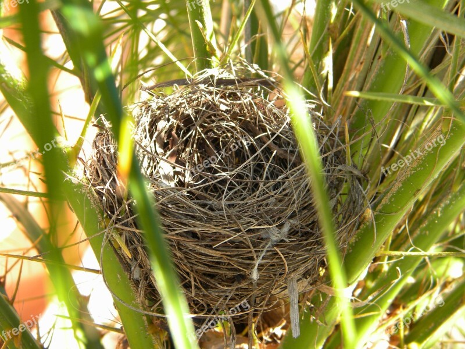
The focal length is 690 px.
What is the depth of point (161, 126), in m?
0.43
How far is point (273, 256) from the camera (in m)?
0.37
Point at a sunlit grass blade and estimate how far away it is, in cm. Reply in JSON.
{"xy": [395, 98], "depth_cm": 28.6}
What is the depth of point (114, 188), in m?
0.37
